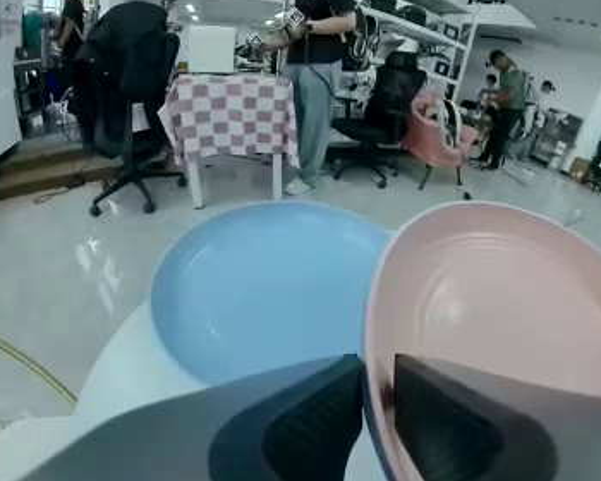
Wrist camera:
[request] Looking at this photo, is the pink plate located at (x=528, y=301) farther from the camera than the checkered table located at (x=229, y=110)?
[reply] no
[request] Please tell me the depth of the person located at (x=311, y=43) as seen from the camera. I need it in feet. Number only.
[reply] 4.2
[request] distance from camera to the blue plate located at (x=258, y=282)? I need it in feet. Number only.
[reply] 0.9
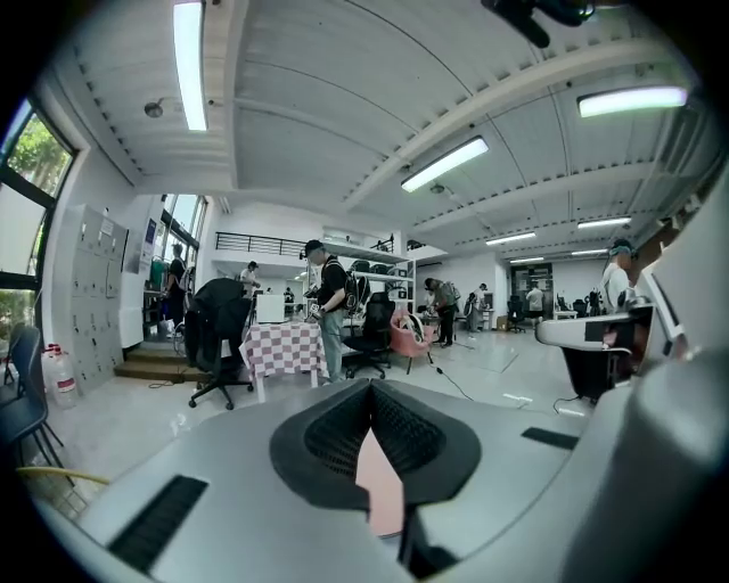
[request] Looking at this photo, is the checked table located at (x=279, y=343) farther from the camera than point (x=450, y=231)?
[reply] no
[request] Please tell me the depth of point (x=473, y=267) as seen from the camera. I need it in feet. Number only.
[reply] 16.7
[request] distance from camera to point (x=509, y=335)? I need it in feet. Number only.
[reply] 12.9
